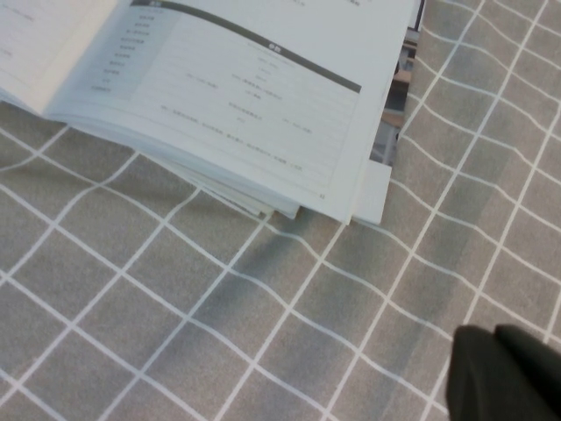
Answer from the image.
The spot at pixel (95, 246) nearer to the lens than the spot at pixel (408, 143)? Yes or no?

yes

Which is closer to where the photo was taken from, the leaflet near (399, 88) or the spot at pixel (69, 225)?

the spot at pixel (69, 225)

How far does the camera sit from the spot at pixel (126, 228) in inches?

12.4 inches

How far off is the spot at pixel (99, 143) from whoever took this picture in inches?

13.4 inches

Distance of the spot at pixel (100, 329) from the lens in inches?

11.4 inches

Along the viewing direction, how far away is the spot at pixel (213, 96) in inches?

13.6 inches

